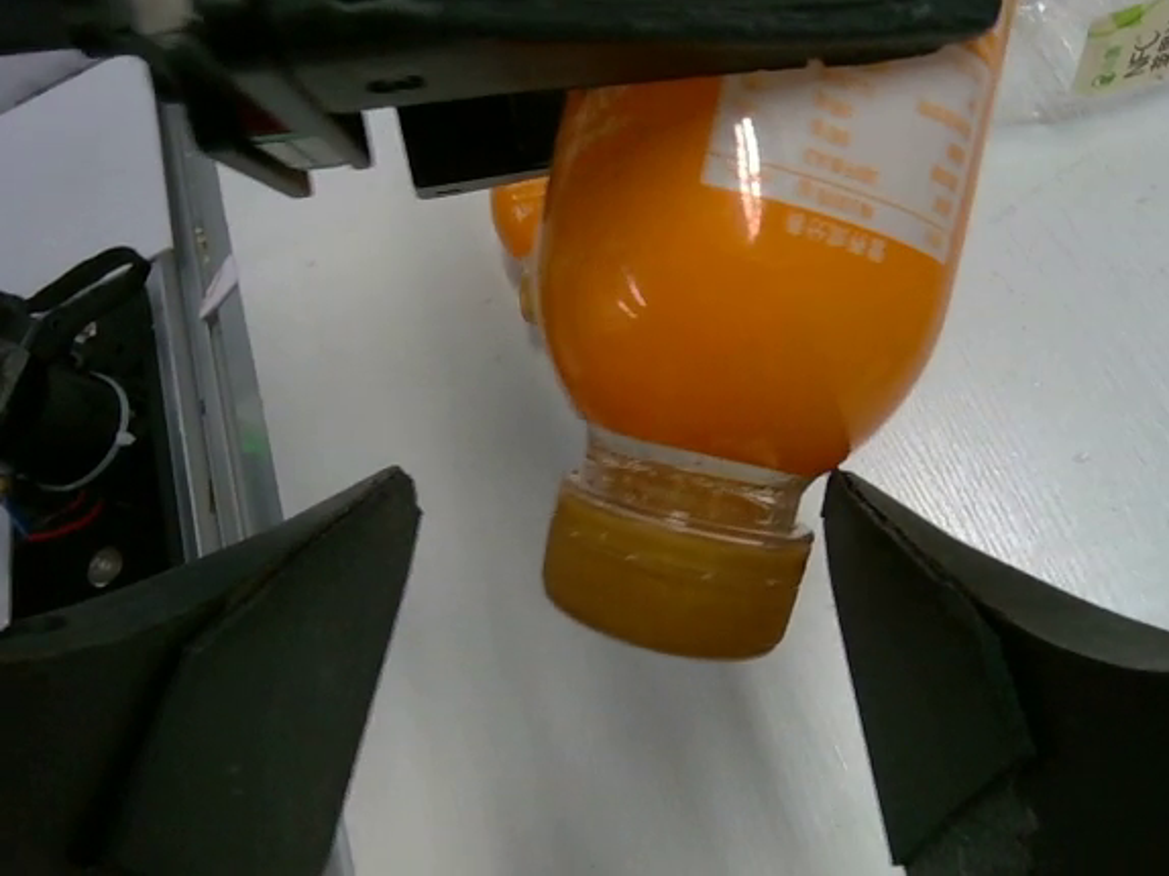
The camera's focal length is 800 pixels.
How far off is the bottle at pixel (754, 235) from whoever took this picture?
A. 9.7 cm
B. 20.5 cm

A

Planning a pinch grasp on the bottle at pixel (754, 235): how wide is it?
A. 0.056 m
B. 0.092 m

A

